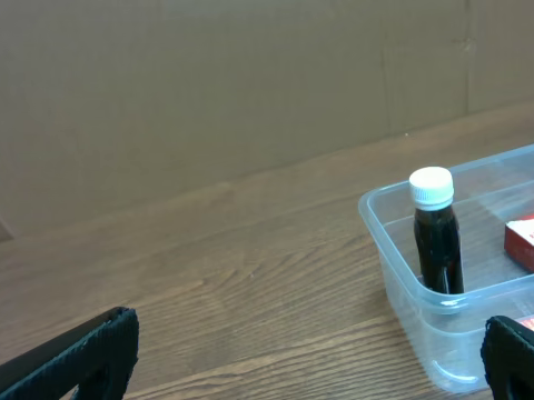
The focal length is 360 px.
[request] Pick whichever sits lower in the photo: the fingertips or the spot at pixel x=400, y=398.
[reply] The spot at pixel x=400, y=398.
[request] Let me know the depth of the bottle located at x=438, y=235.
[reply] 26.1 cm.
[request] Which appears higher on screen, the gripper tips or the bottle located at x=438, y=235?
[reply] The bottle located at x=438, y=235.
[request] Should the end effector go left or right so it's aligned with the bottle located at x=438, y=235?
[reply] Right.
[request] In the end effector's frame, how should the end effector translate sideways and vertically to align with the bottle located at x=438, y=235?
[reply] 9.3 cm right and 6.4 cm down.
